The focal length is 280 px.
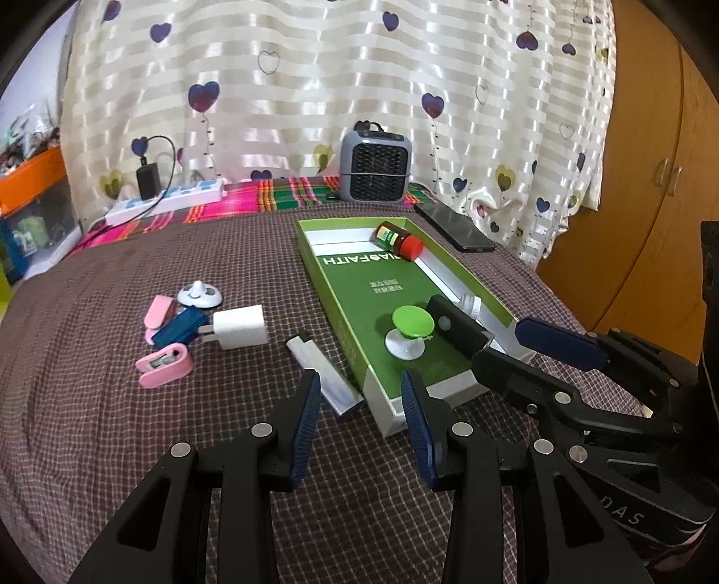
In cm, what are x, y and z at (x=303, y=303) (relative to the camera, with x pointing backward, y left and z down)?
(-25.3, 5.1, -0.2)

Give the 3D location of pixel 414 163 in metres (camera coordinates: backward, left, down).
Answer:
(-0.586, -0.133, -0.337)

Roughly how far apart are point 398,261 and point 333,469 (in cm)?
24.2

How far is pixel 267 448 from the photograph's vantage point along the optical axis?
71 millimetres

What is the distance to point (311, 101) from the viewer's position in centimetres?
43.1

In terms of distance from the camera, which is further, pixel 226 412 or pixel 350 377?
pixel 350 377

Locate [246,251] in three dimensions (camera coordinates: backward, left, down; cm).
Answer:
(-31.2, 13.5, -6.6)

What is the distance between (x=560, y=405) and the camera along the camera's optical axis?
0.078 m

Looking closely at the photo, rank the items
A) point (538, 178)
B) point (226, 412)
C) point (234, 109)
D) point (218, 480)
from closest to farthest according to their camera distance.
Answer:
point (218, 480), point (226, 412), point (234, 109), point (538, 178)

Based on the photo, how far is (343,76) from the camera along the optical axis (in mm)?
405

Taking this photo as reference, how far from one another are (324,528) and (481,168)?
2.575ft

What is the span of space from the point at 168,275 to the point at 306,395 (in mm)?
267

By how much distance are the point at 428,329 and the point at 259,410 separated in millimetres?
133

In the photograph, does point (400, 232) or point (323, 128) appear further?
point (323, 128)

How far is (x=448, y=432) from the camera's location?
0.075 metres

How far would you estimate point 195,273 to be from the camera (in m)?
0.269

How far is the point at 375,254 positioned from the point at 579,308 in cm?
87.5

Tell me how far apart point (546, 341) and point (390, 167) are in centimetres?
36.6

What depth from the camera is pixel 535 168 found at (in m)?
0.568

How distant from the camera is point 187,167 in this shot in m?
0.438

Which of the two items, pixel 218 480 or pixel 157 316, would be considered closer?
pixel 218 480

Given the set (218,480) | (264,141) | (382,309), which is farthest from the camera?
(264,141)

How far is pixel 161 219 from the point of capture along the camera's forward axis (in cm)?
37.1
